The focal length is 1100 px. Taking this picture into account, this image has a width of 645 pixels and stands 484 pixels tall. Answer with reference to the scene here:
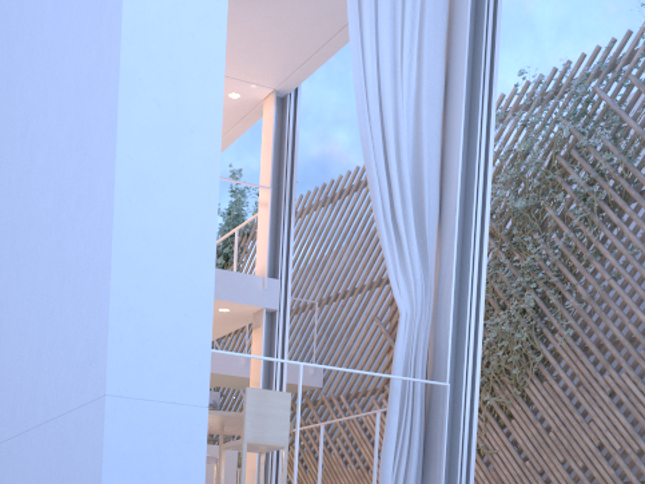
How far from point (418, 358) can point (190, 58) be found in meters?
2.64

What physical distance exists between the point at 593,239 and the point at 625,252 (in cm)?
26

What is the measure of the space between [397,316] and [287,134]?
75.7 inches

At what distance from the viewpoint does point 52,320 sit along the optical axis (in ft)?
7.65

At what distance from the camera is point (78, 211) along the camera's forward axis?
2232 millimetres

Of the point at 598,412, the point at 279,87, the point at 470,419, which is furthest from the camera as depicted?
the point at 279,87

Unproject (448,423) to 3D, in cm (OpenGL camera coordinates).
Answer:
(52, -71, -454)

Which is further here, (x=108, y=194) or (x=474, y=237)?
(x=474, y=237)

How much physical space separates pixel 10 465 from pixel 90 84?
0.90m

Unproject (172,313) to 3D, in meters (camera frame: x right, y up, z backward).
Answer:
(-0.26, -0.12, -2.01)

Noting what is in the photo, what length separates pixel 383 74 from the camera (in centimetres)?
479

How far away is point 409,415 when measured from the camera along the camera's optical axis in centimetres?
451

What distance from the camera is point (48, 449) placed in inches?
88.3

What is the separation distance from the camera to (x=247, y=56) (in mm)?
6274

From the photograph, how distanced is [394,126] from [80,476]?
3.01 metres

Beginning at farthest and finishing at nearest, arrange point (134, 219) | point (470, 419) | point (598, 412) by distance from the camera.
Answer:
1. point (598, 412)
2. point (470, 419)
3. point (134, 219)

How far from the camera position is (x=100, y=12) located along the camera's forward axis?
2238 millimetres

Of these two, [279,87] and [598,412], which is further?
[279,87]

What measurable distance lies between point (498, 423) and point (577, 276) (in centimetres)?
99

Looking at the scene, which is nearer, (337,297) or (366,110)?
(366,110)

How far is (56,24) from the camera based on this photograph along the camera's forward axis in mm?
2577

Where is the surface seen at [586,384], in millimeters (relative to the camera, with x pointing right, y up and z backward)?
(1479, -775, -6294)

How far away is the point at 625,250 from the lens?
6324 millimetres
